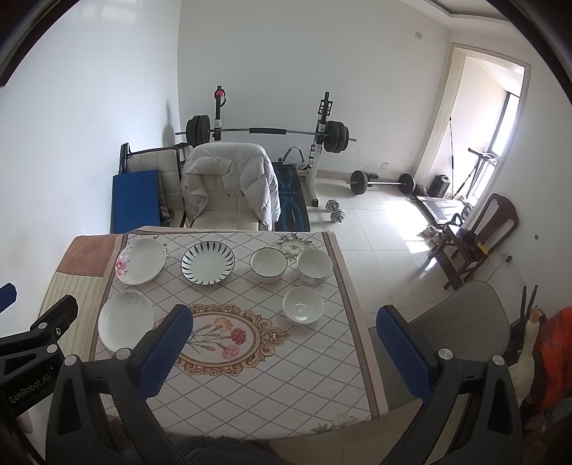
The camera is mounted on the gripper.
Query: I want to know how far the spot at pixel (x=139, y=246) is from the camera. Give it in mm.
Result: 700
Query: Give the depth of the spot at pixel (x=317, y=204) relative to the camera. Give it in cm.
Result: 219.9
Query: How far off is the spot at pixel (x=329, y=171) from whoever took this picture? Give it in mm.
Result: 2606
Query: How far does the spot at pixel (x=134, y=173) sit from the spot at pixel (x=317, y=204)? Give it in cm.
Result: 169.1
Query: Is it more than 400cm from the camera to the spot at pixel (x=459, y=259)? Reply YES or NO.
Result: NO
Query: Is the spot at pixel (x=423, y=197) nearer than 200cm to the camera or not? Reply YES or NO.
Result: NO
